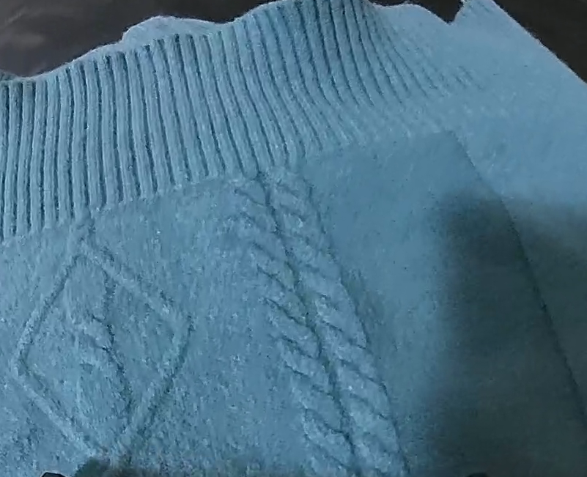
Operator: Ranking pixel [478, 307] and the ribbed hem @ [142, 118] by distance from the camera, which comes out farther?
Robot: The ribbed hem @ [142, 118] sits farther back.
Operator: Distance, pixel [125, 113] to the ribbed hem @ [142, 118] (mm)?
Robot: Looks like 8 millimeters.
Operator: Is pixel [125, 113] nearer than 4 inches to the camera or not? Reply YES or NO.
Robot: NO
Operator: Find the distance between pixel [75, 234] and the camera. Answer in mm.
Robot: Its depth is about 135 millimeters.
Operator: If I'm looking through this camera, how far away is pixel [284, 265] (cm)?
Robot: The depth is 13.4 centimeters.
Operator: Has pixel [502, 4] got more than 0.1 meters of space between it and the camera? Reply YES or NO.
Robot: YES
